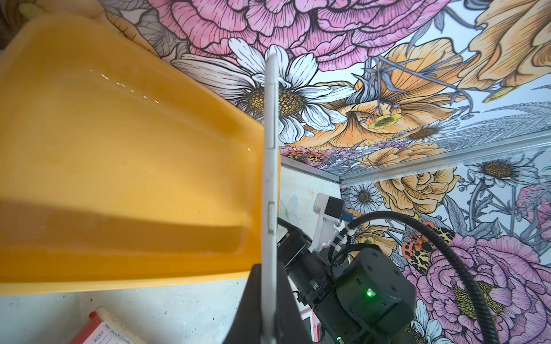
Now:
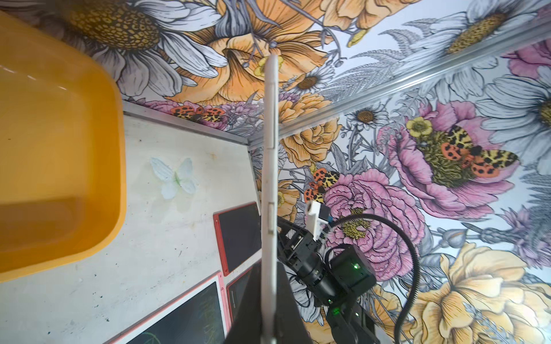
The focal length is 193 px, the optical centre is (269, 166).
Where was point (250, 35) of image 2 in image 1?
[375, 101]
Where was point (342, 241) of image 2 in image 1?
[456, 318]
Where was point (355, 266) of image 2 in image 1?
moved
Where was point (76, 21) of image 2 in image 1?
[255, 103]
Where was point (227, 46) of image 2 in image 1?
[352, 109]
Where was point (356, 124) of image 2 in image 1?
[483, 177]
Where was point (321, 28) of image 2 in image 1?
[454, 90]
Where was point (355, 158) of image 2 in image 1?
[479, 218]
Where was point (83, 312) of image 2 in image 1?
[227, 310]
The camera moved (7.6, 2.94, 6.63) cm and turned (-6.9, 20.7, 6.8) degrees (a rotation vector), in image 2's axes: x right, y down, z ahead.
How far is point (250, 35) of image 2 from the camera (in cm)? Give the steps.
Match in image 1: (375, 101)
Lens distortion: small, but non-square pixels can throw off triangulation
Depth ≈ 31.8 cm
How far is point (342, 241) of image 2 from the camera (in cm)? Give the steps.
Match in image 1: (456, 318)
Lens distortion: small, but non-square pixels can throw off triangulation
Depth ≈ 67.4 cm
